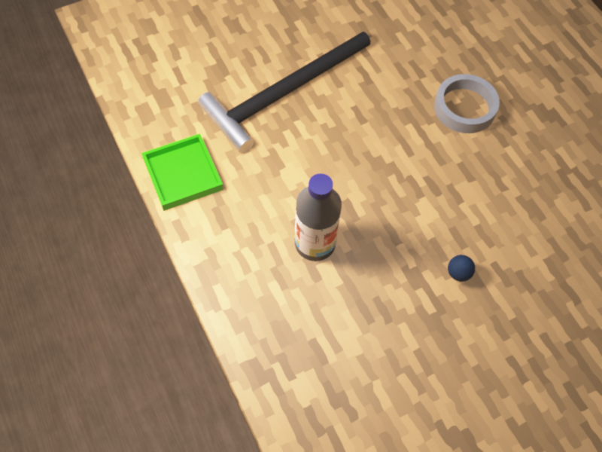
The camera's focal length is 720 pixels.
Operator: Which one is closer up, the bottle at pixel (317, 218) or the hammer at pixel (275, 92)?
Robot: The bottle
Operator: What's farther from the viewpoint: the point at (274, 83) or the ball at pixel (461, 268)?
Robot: The point at (274, 83)
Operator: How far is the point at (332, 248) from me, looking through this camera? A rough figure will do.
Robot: 1.00 m
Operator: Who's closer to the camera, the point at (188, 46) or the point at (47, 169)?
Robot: The point at (188, 46)
